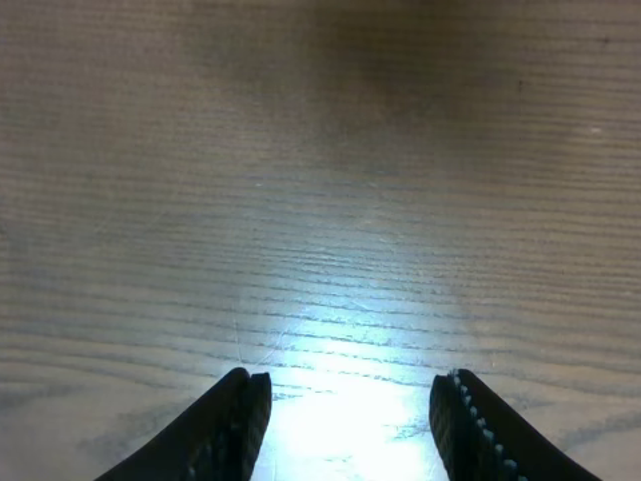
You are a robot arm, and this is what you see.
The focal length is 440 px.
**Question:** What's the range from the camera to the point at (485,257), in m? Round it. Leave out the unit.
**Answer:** 0.19

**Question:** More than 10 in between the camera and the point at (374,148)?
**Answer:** no

